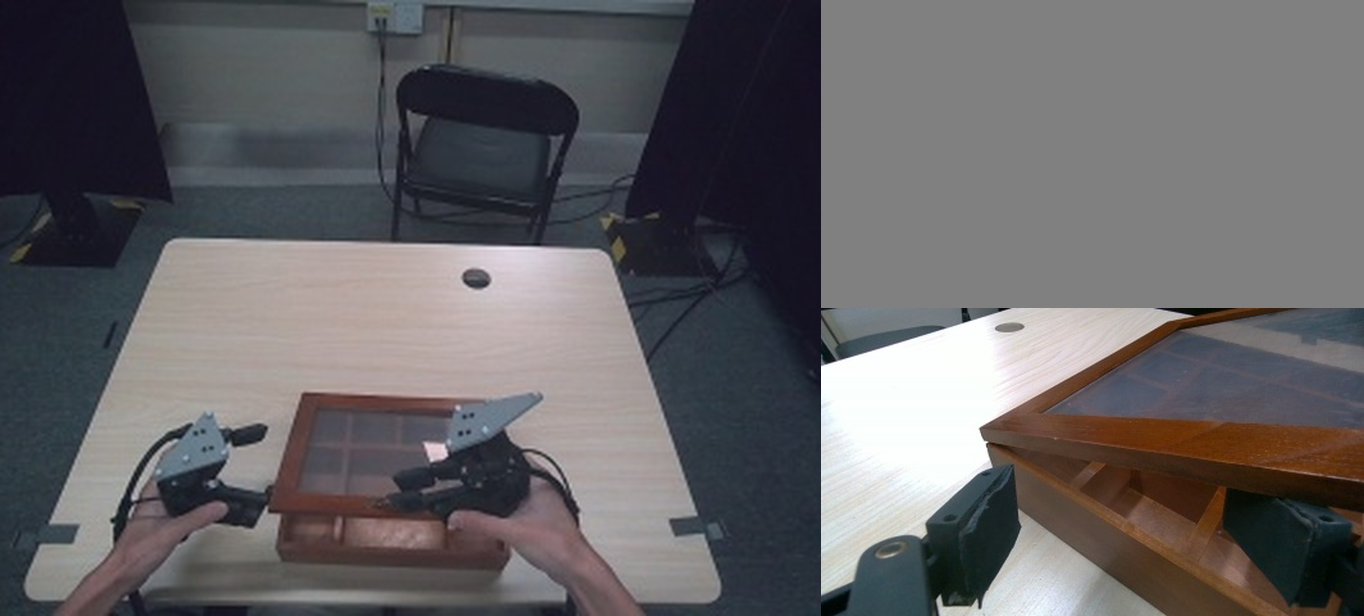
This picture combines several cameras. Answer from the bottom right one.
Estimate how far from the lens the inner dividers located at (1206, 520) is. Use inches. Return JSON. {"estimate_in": 5}
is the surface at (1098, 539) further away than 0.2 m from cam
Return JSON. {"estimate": false}
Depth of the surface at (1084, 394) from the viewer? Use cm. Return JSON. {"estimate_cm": 21}
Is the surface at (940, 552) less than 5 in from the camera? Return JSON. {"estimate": true}
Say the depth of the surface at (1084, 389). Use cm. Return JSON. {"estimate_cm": 22}
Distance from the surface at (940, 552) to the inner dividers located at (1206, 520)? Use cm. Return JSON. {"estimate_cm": 11}
